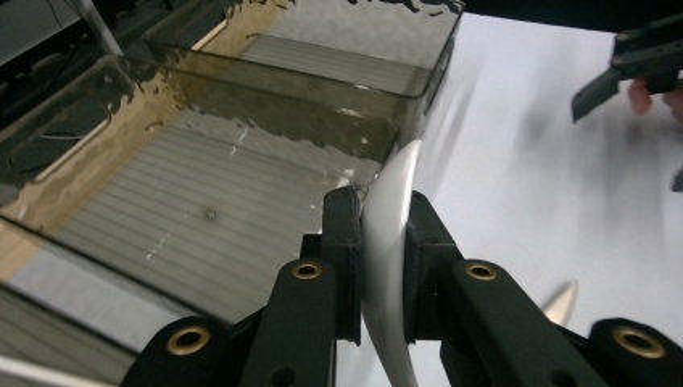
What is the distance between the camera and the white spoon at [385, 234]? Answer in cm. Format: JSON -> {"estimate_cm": 8.7}
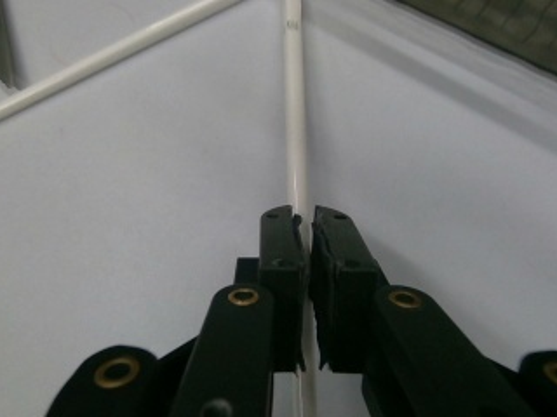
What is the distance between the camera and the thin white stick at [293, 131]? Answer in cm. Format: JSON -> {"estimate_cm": 14.7}
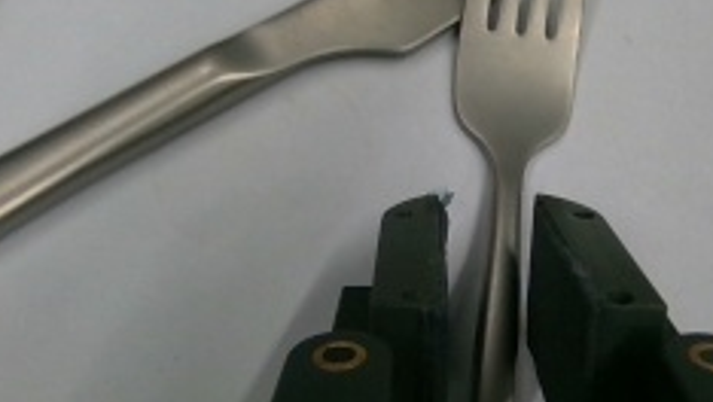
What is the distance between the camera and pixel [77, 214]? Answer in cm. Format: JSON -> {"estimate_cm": 12.0}
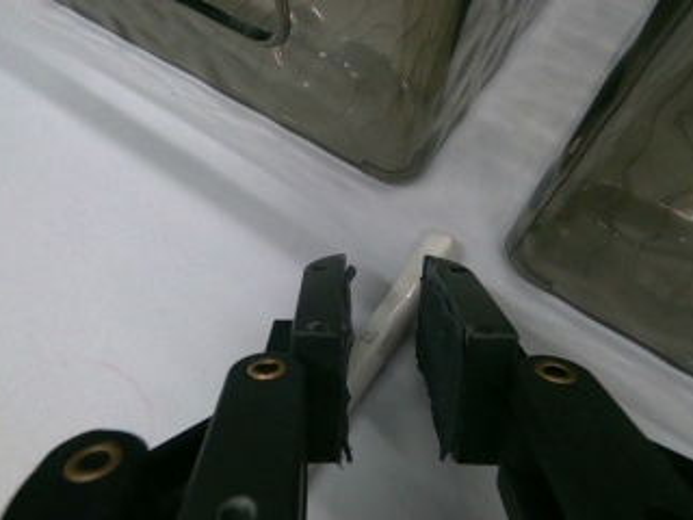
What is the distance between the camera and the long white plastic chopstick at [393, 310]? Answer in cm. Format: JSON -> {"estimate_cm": 9.4}
